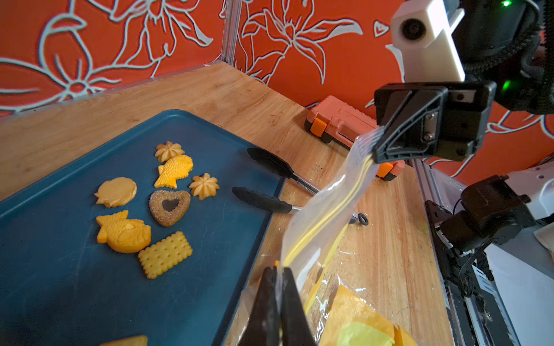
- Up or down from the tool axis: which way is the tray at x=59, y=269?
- Down.
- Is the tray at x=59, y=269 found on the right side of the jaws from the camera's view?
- No.
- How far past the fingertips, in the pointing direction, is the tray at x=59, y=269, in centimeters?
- ~6.5 centimetres.
